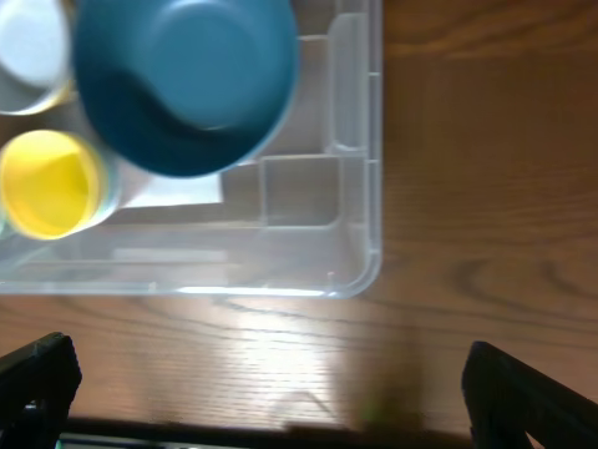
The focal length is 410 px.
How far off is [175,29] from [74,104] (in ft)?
0.451

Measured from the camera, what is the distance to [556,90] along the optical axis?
0.361 metres

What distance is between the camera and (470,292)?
40.1cm

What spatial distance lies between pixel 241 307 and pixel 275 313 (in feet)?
0.121

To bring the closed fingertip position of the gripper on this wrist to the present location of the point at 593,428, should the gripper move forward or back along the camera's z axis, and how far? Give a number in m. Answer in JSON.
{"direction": "back", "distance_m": 0.035}

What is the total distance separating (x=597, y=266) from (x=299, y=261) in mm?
271

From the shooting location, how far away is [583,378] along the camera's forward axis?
411 mm

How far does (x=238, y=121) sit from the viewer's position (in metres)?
0.342

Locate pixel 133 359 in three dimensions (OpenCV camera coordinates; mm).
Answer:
(-186, 152, 440)

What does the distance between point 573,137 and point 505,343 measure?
0.198 m

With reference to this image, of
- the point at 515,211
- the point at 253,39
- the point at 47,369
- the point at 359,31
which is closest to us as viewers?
the point at 47,369

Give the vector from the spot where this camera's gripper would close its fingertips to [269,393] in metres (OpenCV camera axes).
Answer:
(-0.024, 0.149, 0.343)

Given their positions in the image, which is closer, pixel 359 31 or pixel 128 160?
pixel 128 160

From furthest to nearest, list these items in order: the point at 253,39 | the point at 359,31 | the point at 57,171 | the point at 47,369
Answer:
1. the point at 359,31
2. the point at 253,39
3. the point at 57,171
4. the point at 47,369

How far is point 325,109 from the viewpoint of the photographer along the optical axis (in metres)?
0.374

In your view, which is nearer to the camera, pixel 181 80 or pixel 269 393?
pixel 181 80

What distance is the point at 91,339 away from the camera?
1.439 ft

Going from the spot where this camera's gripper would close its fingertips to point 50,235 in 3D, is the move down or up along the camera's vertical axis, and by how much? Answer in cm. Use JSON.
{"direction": "up", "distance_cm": 2.7}

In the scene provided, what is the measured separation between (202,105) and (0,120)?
9.13 inches

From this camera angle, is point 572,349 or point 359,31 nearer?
point 359,31

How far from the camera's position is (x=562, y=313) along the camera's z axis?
1.311 ft

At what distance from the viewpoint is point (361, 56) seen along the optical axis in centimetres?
36.4

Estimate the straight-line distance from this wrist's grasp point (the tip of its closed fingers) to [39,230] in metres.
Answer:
0.264

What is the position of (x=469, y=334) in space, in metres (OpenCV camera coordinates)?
(0.165, 0.108, 0.409)

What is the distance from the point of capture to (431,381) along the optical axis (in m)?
0.422

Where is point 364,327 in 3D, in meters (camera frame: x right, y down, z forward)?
(0.065, 0.104, 0.415)

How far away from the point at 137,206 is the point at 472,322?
0.353 meters
